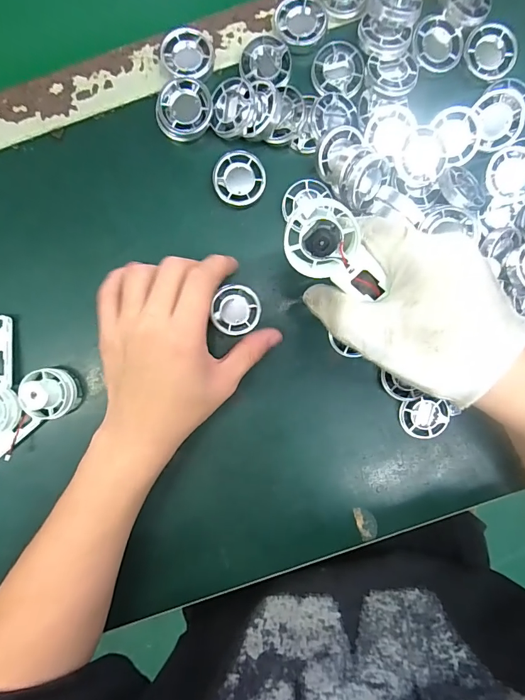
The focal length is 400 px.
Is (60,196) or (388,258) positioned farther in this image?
(60,196)

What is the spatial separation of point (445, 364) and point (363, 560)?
0.271 m

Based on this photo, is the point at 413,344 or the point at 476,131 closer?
the point at 413,344

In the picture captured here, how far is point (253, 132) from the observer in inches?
12.04

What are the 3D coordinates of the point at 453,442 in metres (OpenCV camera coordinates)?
(0.160, 0.078, 0.327)

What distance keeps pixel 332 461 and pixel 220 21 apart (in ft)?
1.170

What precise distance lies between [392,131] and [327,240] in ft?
0.495

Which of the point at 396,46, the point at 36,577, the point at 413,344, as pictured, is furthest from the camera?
the point at 396,46

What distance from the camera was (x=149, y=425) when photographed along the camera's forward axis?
10.87 inches

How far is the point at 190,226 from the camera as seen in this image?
32.8cm

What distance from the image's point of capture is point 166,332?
0.266m

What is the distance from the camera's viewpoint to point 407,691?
0.919 feet

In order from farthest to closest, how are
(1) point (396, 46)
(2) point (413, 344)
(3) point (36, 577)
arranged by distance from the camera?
(1) point (396, 46)
(3) point (36, 577)
(2) point (413, 344)

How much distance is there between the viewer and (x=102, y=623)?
30.9 centimetres

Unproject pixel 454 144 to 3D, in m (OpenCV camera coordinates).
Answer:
(0.143, -0.151, 0.303)

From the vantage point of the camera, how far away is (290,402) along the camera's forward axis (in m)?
0.330

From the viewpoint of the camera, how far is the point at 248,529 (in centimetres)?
33.1

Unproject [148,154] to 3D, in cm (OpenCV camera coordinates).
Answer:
(-8.9, -15.2, 32.9)

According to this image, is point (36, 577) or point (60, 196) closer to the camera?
point (36, 577)

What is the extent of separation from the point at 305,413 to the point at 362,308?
0.450ft

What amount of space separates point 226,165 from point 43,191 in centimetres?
14.6

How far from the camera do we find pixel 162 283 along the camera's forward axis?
0.906 ft

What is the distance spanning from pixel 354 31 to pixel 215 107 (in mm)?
118
